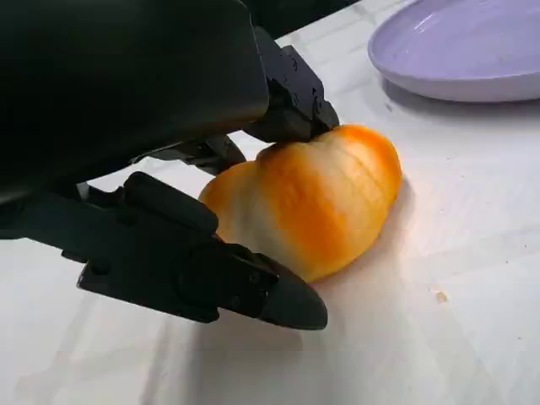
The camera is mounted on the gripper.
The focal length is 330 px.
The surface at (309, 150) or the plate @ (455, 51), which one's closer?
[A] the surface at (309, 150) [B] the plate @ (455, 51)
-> A
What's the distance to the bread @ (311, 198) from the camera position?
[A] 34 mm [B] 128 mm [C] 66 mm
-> B
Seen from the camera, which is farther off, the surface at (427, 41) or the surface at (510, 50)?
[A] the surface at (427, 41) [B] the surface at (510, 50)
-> A
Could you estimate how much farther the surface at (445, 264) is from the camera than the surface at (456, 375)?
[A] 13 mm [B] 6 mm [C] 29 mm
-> C
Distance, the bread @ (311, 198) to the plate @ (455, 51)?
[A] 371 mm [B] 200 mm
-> B
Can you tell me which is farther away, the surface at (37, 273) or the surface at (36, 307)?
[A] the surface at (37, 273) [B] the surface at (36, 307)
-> A
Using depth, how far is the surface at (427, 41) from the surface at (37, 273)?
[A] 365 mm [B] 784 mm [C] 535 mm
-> A
